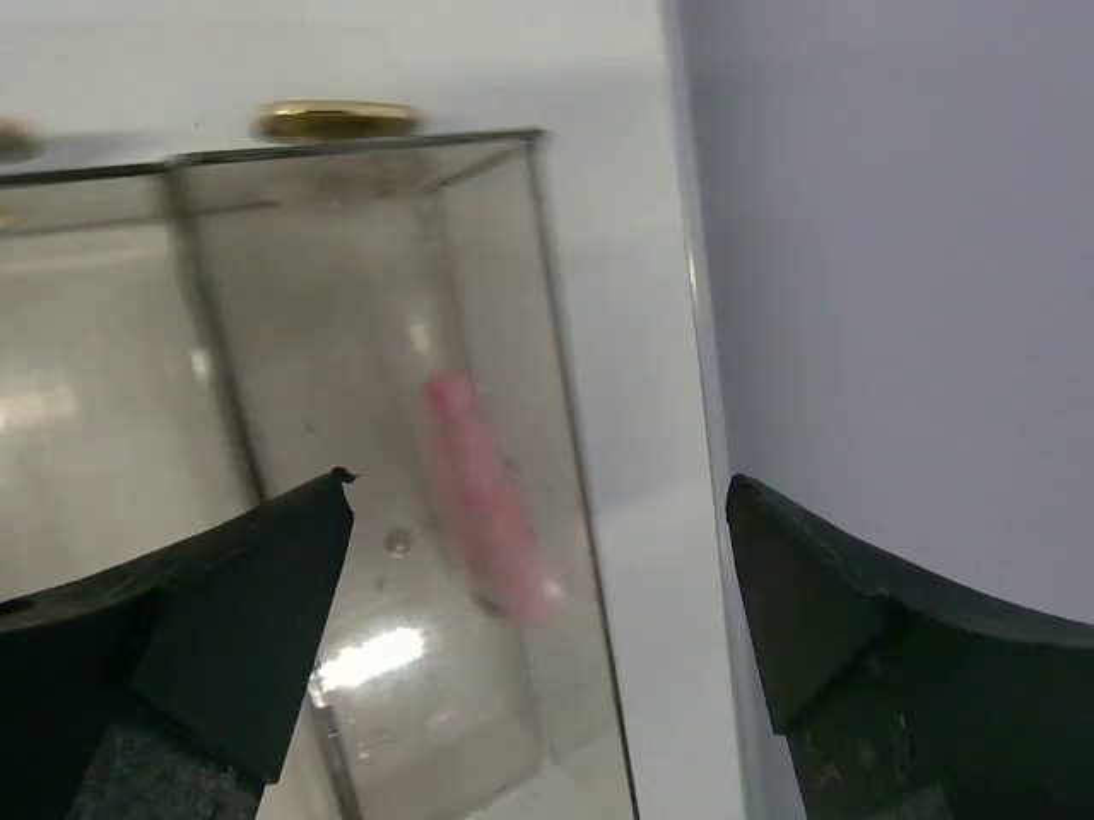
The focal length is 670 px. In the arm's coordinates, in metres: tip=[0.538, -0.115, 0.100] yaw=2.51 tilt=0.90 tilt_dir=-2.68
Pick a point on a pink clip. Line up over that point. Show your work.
Pink clip: pixel (479, 496)
Where the gripper would land: (422, 441)
Offset right in the picture ≈ 0.020 m
Offset up in the picture ≈ -0.021 m
Picture right, in the arm's axes = (cos(yaw), sin(yaw)) = (cos(2.51), sin(2.51)) = (-0.807, 0.590)
Picture up, in the arm's axes = (-sin(yaw), cos(yaw)) = (-0.590, -0.807)
Move = offset right × picture right + offset up × picture up = 0.020 × (-0.807, 0.590) + (-0.021) × (-0.590, -0.807) = (-0.004, 0.029) m
Target = tip + move = (0.538, -0.115) + (-0.004, 0.029) = (0.534, -0.086) m
Length of the move = √((-0.004)² + 0.029²) = 0.029 m
Already lined up (within 0.02 m)? 0.029 ≥ 0.02, so no
